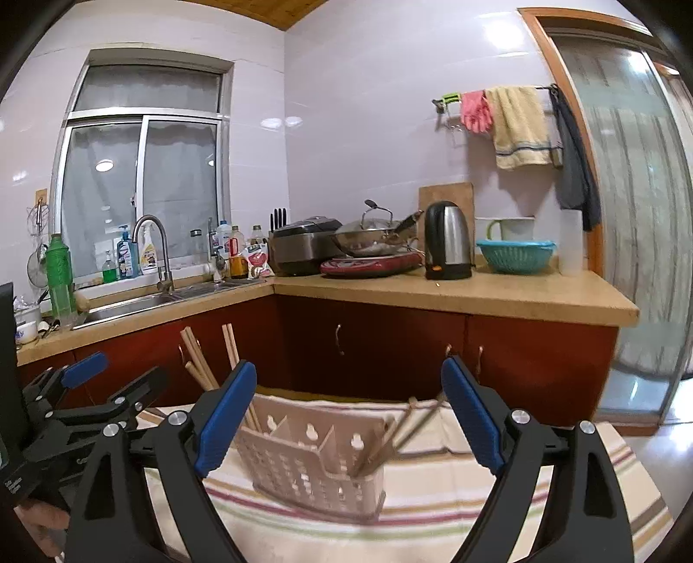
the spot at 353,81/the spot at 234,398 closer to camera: The spot at 234,398.
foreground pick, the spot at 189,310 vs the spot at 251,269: The spot at 189,310.
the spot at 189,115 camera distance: 117.6 centimetres.
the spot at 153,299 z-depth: 89.3 centimetres.
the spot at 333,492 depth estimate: 23.1 centimetres.
